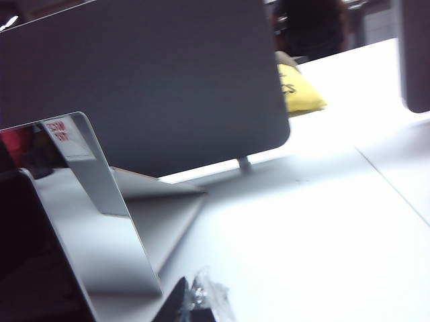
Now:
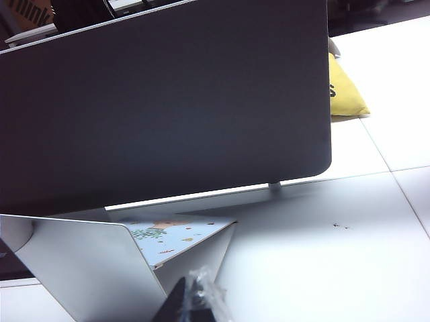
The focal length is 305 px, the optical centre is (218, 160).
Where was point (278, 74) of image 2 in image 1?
[230, 39]
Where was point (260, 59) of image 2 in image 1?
[212, 26]
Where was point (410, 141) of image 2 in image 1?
[363, 119]
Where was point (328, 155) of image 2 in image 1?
[285, 123]
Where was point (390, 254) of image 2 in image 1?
[348, 194]
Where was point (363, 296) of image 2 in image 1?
[324, 226]
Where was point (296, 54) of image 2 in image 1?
[242, 19]
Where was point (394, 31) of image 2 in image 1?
[348, 55]
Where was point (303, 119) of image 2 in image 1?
[258, 84]
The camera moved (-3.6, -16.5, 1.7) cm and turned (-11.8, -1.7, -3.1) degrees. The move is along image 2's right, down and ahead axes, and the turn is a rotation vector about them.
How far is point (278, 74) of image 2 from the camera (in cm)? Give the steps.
Same point in image 1: (230, 39)
Lens distortion: small
Without the rotation = (230, 39) rotated by (11.8, 1.7, 3.1) degrees = (250, -41)
Disparity in y = -41 - 74 = -115 px
Pixels from centre = -41 - 160 = -201 px
Depth = (focal length * move down - pixels from centre * move ahead) / disparity = (305 * (-16.5) - (-201) * 1.7) / (-115) = (-5032.5 - (-341.7)) / (-115) = -4690.8 / (-115) = 40.8 cm
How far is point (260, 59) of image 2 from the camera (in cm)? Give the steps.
Same point in image 1: (212, 26)
Lens distortion: small
Without the rotation = (212, 26) rotated by (11.8, 1.7, 3.1) degrees = (231, -58)
Disparity in y = -58 - 59 = -117 px
Pixels from centre = -58 - 160 = -218 px
Depth = (focal length * move down - pixels from centre * move ahead) / disparity = (305 * (-16.5) - (-218) * 1.7) / (-117) = (-5032.5 - (-370.6)) / (-117) = -4661.9 / (-117) = 39.8 cm
